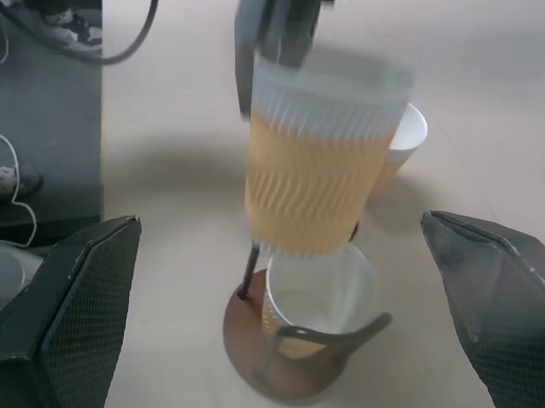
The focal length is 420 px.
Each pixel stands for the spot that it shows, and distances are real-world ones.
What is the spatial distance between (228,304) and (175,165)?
0.494 feet

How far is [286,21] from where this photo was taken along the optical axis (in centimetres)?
16.8

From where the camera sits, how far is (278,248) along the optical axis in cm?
20.4

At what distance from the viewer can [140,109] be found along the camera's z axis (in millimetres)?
439

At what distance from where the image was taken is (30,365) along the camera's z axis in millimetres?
55

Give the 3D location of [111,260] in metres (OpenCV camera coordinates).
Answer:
(-0.032, 0.011, 0.081)

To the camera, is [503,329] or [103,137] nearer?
[503,329]

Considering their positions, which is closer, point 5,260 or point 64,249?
point 64,249

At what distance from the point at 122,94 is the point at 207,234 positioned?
199 mm

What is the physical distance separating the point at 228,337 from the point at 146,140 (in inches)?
8.50

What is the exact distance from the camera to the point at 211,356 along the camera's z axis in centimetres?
31.5

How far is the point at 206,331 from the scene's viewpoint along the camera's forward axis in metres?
0.323

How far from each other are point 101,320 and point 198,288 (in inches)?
10.72

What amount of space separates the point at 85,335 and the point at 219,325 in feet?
0.888

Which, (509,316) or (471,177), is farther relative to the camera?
(471,177)

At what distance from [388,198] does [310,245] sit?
0.806 ft

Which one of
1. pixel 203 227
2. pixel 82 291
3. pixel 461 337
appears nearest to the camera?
pixel 82 291

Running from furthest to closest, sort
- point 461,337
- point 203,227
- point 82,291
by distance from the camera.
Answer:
1. point 203,227
2. point 461,337
3. point 82,291

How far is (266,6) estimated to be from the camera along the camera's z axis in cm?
16.8

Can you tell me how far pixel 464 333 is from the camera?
87 millimetres

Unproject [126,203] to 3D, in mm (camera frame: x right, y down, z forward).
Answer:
(-134, 0, 375)

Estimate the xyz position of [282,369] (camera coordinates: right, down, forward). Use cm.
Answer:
(0.7, 12.3, 31.5)

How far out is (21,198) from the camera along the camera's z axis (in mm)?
1094
